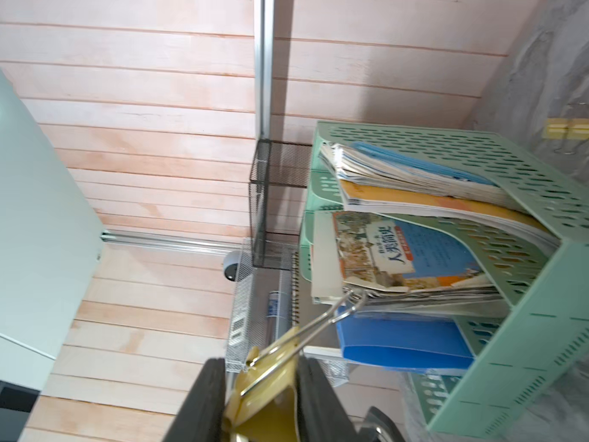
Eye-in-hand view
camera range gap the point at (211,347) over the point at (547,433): 47.2 cm.
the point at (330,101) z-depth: 56.9 cm.
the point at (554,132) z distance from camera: 32.5 cm.
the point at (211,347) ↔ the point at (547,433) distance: 72.0 cm.
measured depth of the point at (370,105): 56.9 cm.
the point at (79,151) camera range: 71.3 cm.
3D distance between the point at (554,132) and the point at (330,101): 34.2 cm.
